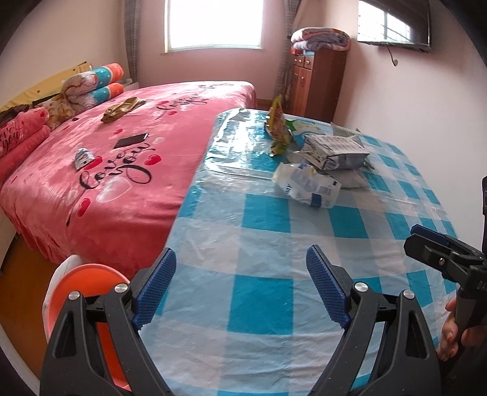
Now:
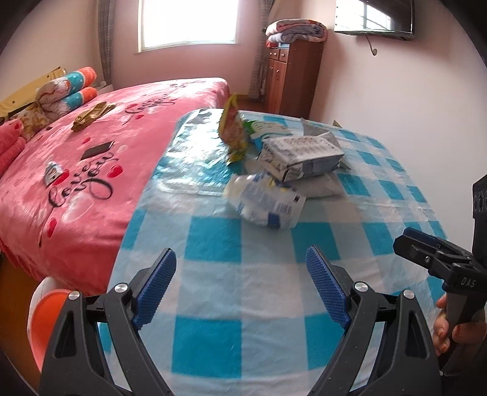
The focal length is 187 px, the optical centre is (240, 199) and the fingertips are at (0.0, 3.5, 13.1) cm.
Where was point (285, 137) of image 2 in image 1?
[322, 135]
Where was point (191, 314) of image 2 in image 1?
[249, 274]
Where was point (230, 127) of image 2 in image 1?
[277, 123]
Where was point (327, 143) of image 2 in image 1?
[355, 144]
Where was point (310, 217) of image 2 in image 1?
[342, 202]
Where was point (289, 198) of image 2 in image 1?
[329, 183]
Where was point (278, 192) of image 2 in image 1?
[319, 178]
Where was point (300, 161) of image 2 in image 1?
[336, 154]
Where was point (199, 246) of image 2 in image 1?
[254, 218]
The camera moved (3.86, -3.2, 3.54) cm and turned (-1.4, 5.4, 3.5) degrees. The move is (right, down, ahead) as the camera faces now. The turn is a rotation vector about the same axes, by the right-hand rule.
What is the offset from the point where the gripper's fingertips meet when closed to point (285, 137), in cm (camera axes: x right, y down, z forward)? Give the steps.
Same point in image 1: (322, 135)
Lens distortion: too large to triangulate
Estimated depth ≈ 23.9 cm
Right of the camera ≈ 6.0 cm
Down from the camera ≈ -8.3 cm
From the fingertips = (right, down, depth) - fingertips = (6.0, -8.3, 23.9) - (0.0, 3.5, 13.1) = (6.0, -11.8, 10.8) cm
Between the fingers? no
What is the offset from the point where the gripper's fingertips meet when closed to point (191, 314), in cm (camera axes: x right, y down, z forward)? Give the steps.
Same point in image 1: (249, 274)
Lens distortion: too large to triangulate
Estimated depth ≈ 13.3 cm
Right of the camera ≈ -4.2 cm
Down from the camera ≈ 9.8 cm
From the fingertips = (right, down, depth) - fingertips = (-4.2, 9.8, 13.3) - (0.0, 3.5, 13.1) = (-4.2, 6.3, 0.2) cm
Between the fingers? no
